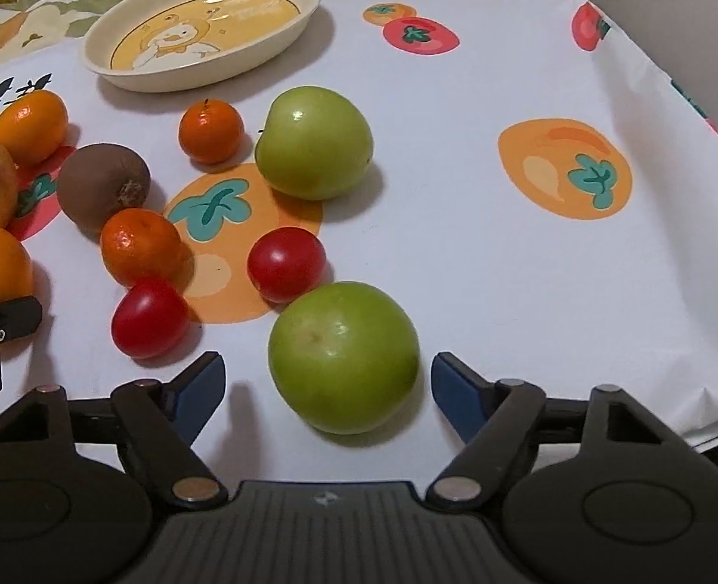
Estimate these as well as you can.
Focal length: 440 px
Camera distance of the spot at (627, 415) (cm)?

The depth is 7.9 centimeters.

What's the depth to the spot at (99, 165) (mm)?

It's roughly 191 millimeters from the lens.

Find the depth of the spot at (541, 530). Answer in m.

Maybe 0.049 meters.

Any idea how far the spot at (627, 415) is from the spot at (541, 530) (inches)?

1.7 inches or so.

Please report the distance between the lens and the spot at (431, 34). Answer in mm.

About 306 millimeters from the camera.

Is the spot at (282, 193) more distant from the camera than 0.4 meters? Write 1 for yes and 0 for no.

0

